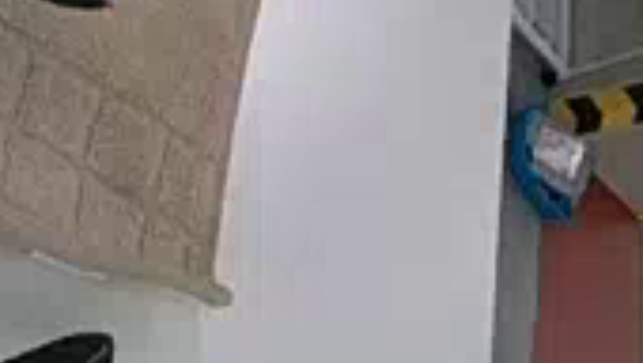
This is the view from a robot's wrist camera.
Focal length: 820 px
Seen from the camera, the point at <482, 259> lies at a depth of forty-nine centimetres.
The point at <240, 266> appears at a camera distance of thirty-five centimetres.
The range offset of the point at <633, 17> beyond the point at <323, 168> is one hundred ninety-eight centimetres.
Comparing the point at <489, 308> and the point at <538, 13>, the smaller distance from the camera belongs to the point at <489, 308>.
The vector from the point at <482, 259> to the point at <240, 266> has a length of nineteen centimetres.
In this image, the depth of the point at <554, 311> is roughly two hundred thirty-six centimetres.
